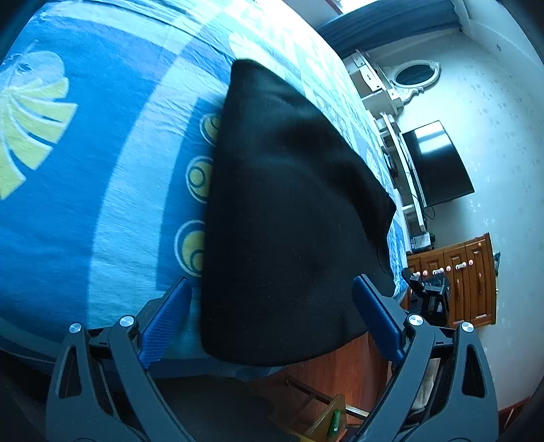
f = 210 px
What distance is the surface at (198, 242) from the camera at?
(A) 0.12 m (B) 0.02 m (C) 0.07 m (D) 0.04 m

A

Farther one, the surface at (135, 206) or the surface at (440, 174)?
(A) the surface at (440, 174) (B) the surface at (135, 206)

A

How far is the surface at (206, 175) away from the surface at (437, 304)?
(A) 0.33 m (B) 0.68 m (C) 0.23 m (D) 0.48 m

A

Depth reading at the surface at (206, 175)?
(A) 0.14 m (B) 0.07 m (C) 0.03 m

A

